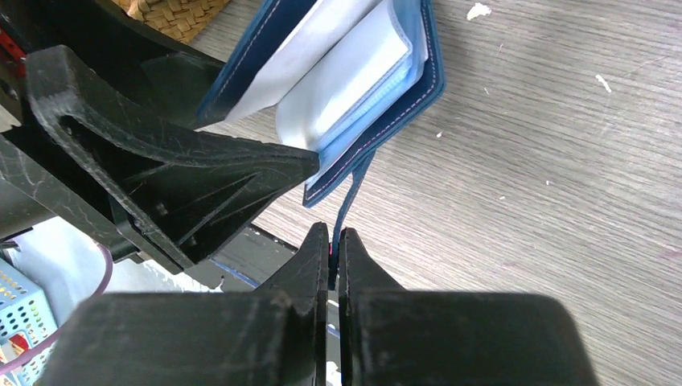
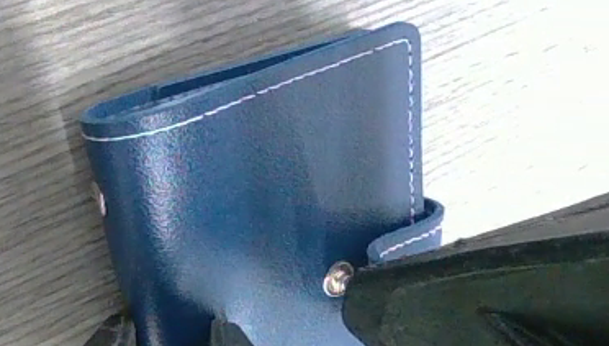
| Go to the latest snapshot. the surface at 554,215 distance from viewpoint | 0.13 m |
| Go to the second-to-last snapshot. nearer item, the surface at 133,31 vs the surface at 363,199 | The surface at 133,31 |
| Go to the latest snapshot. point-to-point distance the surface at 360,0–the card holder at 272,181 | 0.05 m |
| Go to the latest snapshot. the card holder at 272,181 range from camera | 0.14 m |
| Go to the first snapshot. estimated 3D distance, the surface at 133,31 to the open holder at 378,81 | 0.11 m |
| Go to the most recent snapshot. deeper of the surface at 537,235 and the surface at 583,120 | The surface at 583,120 |
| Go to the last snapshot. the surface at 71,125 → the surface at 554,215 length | 0.09 m |
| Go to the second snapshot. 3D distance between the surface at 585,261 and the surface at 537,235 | 0.01 m |
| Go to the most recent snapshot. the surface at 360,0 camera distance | 0.17 m |
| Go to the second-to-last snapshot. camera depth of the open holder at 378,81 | 0.14 m |
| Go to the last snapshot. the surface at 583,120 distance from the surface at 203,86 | 0.14 m |
